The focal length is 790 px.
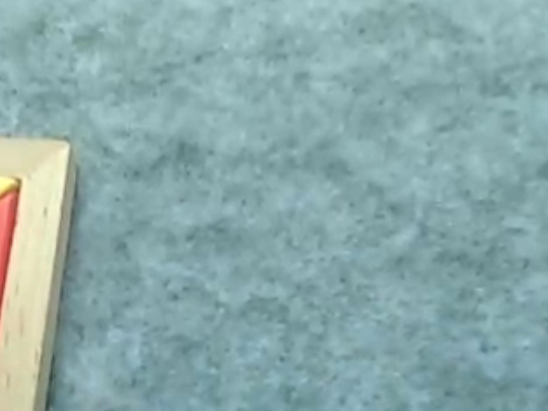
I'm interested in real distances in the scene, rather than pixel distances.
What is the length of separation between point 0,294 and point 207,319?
4.2cm

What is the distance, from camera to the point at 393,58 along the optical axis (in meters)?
0.19

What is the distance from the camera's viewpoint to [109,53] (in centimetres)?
18.7

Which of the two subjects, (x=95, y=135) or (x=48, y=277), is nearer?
(x=48, y=277)

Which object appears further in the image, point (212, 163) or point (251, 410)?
point (212, 163)

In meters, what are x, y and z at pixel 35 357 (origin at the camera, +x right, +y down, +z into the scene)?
(-0.046, 0.029, 0.147)

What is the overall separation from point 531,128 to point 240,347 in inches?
3.21

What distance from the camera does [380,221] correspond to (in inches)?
6.80

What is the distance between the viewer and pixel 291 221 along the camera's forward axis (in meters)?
0.17

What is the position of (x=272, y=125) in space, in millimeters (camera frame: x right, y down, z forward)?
(-1, -18, 181)

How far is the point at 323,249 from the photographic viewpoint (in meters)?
0.17

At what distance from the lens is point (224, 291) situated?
16.4cm

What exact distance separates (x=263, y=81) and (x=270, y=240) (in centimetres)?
3.9

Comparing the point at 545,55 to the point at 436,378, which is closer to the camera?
the point at 436,378

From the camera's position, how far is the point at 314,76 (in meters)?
0.19

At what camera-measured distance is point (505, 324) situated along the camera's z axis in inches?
6.49

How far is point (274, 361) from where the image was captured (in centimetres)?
15.8

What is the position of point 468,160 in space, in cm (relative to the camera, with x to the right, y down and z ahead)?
(4.2, -1.0, 18.0)

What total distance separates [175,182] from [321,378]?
53mm

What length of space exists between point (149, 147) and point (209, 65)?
0.082ft

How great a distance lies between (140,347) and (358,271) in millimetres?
48
